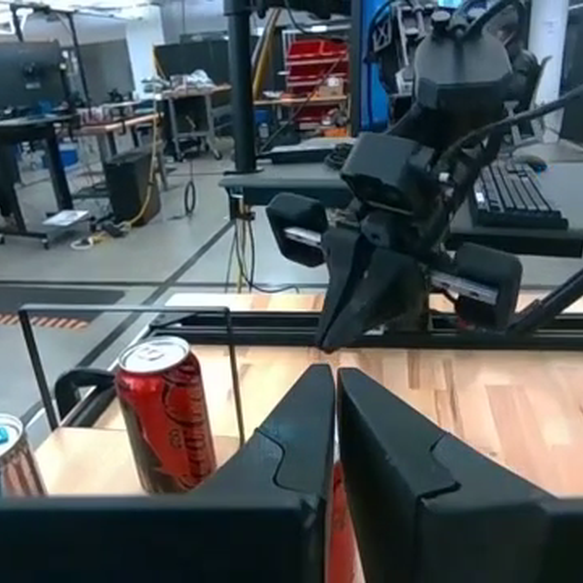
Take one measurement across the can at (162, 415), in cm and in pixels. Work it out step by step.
Actual size: about 6.2 cm
Edge pixels: (125, 422), (206, 408)
Size in the image = sqrt((206 - 125)^2 + (422 - 408)^2) = 82 px
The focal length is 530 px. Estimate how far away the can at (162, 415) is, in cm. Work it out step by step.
Distance from the camera = focal length * actual size / size in the image = 530 * 6.2 / 82 = 40.1 cm
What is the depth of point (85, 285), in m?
3.247
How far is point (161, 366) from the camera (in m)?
0.384
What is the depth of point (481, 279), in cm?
32.3
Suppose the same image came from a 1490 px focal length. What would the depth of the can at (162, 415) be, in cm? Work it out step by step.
Distance from the camera = focal length * actual size / size in the image = 1490 * 6.2 / 82 = 112.7 cm
